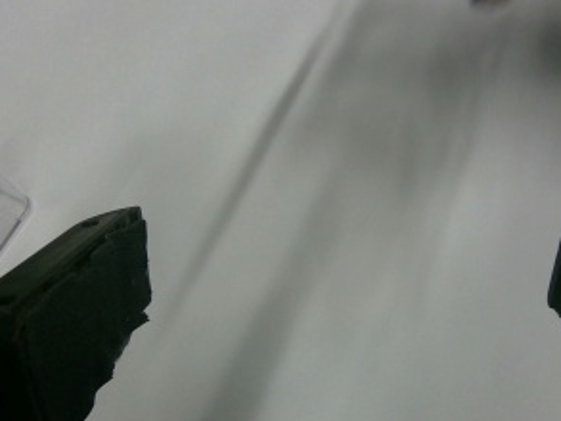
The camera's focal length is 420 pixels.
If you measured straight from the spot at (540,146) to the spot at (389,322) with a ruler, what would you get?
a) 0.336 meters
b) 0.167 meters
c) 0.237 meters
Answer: b
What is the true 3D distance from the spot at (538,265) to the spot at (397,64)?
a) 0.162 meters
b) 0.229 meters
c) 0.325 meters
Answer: a
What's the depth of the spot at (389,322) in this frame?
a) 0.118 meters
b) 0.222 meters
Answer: b
